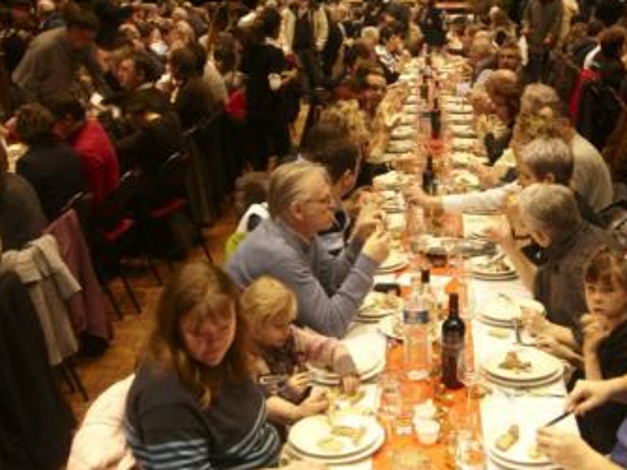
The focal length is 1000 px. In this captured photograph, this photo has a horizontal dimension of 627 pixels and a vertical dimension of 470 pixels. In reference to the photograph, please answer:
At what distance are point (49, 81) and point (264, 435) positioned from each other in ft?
18.8

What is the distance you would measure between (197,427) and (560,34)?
1072 centimetres

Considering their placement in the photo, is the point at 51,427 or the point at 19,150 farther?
the point at 19,150

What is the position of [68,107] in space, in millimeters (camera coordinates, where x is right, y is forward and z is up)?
(-1362, 5698, 714)

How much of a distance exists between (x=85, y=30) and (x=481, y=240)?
4.45 metres

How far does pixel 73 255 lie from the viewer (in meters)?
4.94

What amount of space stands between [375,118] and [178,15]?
6.21m

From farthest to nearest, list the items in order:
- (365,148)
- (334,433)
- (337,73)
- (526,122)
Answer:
(337,73) → (365,148) → (526,122) → (334,433)

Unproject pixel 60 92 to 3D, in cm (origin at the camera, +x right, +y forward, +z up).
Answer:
(-194, 786, 110)

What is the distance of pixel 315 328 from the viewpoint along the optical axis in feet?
11.1

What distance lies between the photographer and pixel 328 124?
481 centimetres

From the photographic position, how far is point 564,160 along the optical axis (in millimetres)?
4106

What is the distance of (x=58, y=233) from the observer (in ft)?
15.8

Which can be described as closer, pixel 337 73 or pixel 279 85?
pixel 279 85

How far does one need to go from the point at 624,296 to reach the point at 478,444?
0.77 m

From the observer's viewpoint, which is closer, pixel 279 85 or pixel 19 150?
pixel 19 150

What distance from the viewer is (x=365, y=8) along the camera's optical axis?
15148mm

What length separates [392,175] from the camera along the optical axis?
18.9 feet

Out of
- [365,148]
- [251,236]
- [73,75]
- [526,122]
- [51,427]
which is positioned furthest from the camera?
[73,75]

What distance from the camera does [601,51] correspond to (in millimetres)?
8754

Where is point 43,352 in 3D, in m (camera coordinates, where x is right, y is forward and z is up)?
(-1.10, 4.24, -0.48)

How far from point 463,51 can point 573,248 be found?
9.29 metres

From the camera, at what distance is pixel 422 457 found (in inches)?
96.8
